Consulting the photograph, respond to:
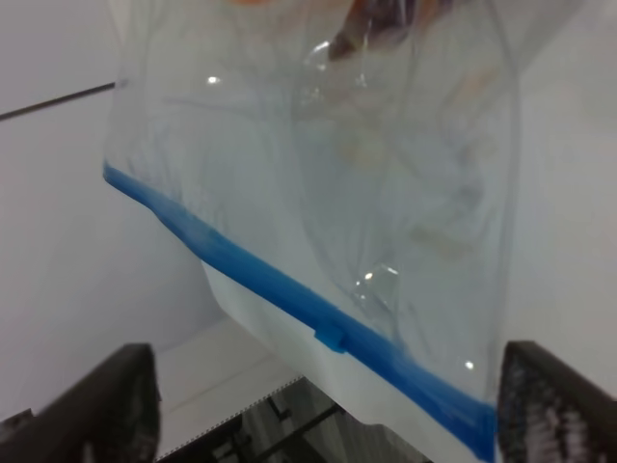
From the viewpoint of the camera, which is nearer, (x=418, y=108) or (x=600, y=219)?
(x=600, y=219)

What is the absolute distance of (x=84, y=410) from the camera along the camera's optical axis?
90 millimetres

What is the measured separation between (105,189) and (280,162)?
1.549 ft

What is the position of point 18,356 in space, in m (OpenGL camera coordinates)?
(-0.429, -0.180, -0.875)

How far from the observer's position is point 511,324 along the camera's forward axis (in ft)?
0.885

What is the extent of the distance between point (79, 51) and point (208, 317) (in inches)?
19.73

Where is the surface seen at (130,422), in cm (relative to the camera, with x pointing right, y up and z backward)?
(-3.2, -3.4, -10.7)

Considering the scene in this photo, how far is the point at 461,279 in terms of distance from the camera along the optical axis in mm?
291

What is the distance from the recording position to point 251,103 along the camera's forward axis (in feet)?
1.442

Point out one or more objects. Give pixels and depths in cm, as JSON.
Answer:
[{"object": "bag", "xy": [386, 164], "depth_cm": 31.2}]

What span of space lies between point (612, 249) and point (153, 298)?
832mm

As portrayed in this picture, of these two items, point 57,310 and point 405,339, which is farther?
point 57,310

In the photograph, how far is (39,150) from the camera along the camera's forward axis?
2.485ft

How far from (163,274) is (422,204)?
705 millimetres

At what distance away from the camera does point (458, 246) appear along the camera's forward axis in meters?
0.282

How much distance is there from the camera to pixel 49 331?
0.881 meters

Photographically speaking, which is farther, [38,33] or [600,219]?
[38,33]

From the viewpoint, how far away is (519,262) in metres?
0.250
